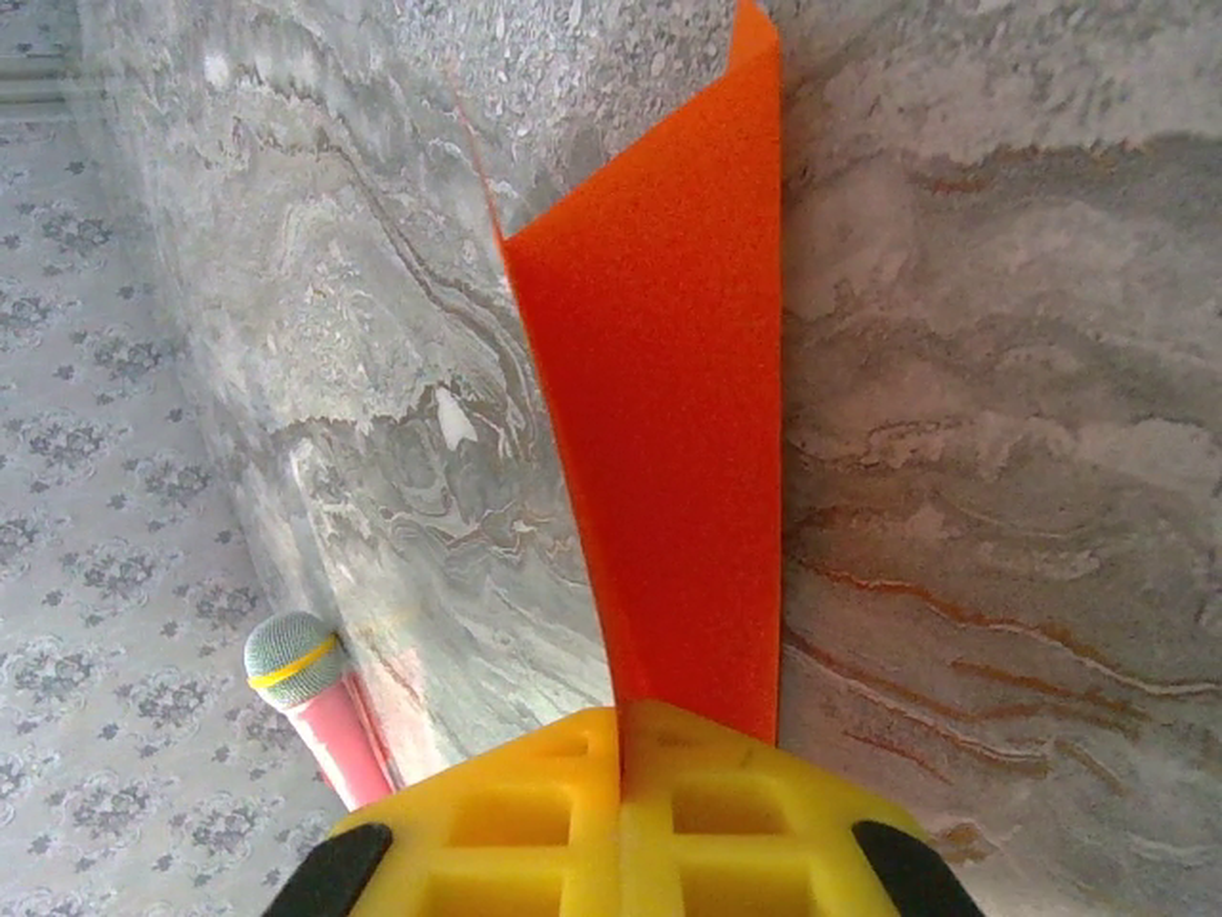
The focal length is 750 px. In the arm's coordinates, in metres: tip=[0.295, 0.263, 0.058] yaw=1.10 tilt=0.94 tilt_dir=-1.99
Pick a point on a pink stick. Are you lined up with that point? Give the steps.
Pink stick: at (329, 723)
Where the gripper would land if lowered vertically: (837, 609)
Offset right in the picture ≈ -0.304 m
Offset up in the picture ≈ -0.262 m
Picture right, in the arm's axes = (cos(yaw), sin(yaw)) = (cos(1.10), sin(1.10)) = (0.454, 0.891)
Picture up, in the arm's axes = (-sin(yaw), cos(yaw)) = (-0.891, 0.454)
Move = offset right × picture right + offset up × picture up = -0.304 × (0.454, 0.891) + (-0.262) × (-0.891, 0.454) = (0.095, -0.390) m
New position = tip + move = (0.295, 0.263) + (0.095, -0.390) = (0.390, -0.127) m
Distance to move = √(0.095² + (-0.390)²) = 0.401 m
Lined up (within 0.02 m)? 0.401 ≥ 0.02, so no
